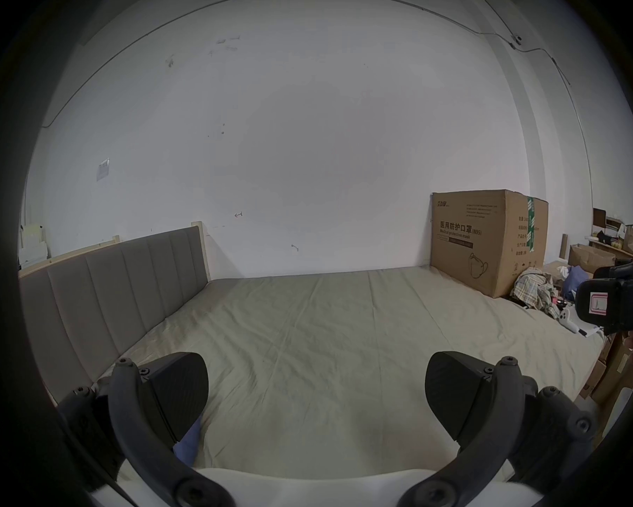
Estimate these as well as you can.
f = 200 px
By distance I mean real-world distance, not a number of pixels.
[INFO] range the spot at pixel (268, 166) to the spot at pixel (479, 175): 155.9 centimetres
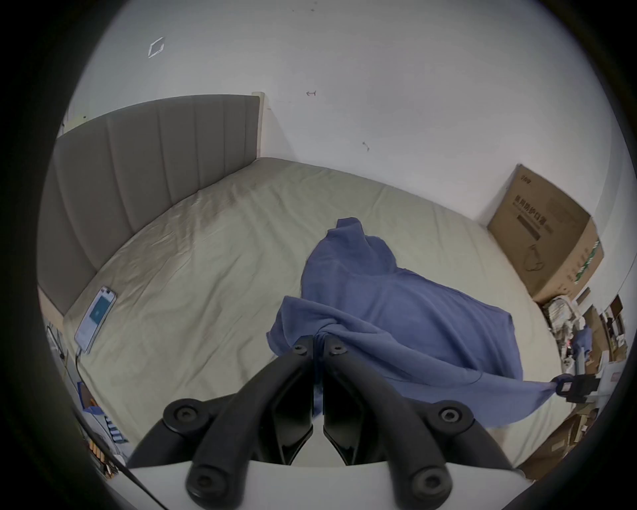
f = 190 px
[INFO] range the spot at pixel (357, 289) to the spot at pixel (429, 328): 17.3 centimetres
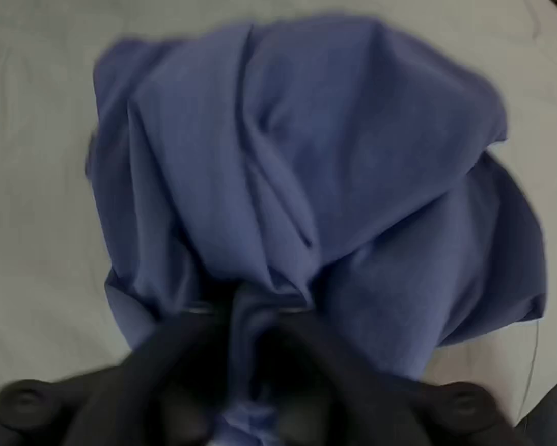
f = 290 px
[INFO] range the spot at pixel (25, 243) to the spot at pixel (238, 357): 16.6 centimetres
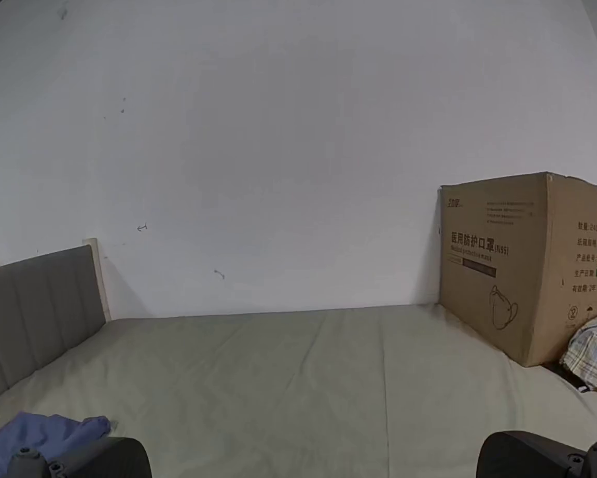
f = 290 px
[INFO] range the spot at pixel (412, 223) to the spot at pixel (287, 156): 56.7 centimetres
